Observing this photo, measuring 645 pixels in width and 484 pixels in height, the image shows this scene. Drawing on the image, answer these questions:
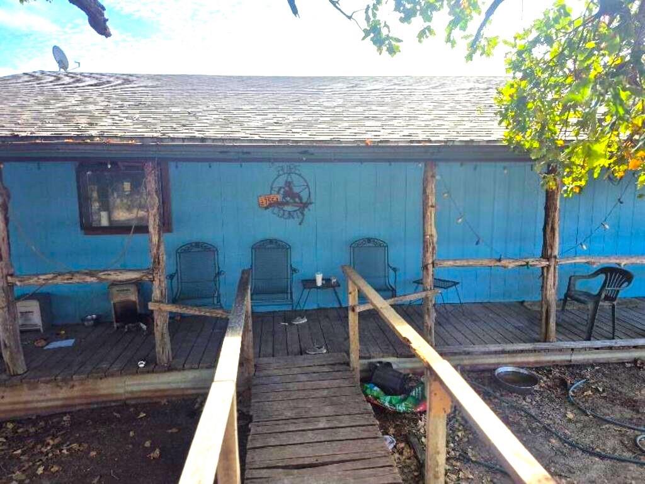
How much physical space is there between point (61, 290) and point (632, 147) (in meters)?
6.78

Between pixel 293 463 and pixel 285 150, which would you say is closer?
pixel 293 463

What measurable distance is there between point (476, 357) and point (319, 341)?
73.3 inches

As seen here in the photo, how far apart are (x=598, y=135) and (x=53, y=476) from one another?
186 inches

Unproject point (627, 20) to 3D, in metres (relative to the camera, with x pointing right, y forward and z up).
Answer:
(1.87, 2.38, 1.36)

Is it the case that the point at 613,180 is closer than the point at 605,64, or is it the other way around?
the point at 605,64

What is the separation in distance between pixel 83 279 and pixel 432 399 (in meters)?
3.63

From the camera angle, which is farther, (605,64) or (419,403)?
(419,403)

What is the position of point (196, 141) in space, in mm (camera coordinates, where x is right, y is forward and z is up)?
(-1217, 3752, 968)

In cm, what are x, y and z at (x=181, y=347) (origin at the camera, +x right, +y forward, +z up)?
(-169, 465, -126)

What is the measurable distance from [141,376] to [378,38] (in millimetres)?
4474

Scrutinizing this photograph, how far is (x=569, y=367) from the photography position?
4727 millimetres

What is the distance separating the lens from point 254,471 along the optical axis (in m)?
2.65

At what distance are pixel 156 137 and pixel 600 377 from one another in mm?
5492

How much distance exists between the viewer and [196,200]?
5.72m

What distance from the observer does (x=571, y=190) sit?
13.4 ft

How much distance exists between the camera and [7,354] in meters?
3.93

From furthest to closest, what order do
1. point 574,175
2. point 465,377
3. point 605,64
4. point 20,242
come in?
point 20,242
point 465,377
point 574,175
point 605,64

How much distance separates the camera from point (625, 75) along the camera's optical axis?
2402 millimetres

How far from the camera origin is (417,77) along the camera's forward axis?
838 centimetres

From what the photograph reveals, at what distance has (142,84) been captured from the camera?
23.2 ft

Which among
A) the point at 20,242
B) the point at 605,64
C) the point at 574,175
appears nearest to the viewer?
the point at 605,64

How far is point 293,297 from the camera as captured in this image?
6059 millimetres
